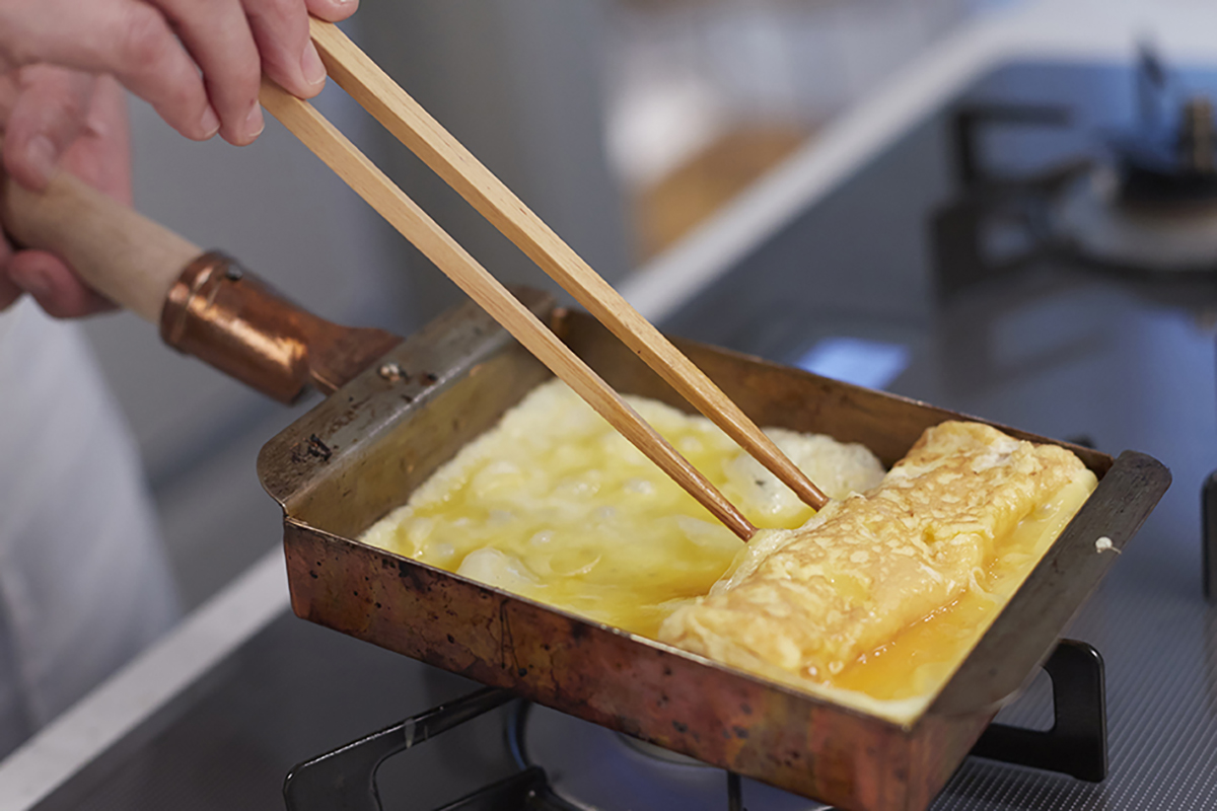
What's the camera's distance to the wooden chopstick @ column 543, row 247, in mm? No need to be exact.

Measured from the camera, the wooden chopstick @ column 543, row 247 is 526 mm away.

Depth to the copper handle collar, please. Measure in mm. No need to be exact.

The copper handle collar has a depth from the camera of 600 mm.

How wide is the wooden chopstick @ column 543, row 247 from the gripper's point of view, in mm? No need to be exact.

Width-wise, the wooden chopstick @ column 543, row 247 comes in at 9 mm.

